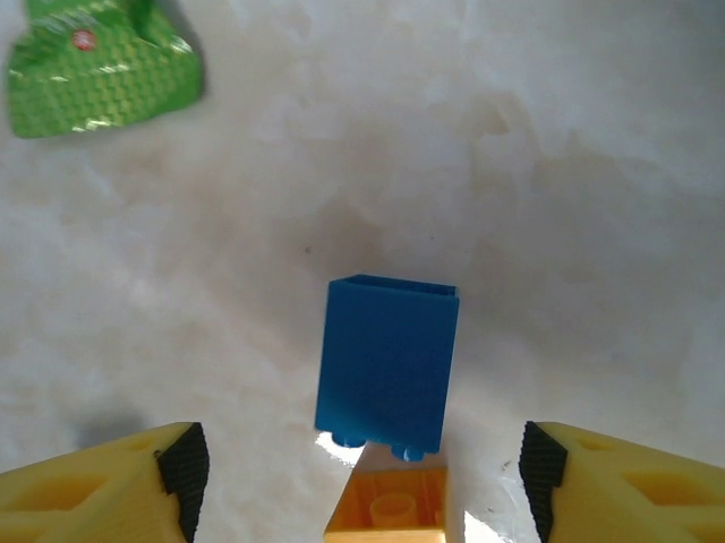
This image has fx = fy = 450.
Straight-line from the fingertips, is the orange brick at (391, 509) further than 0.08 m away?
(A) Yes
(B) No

(B) No

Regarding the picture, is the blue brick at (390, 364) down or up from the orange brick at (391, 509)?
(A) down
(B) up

(B) up

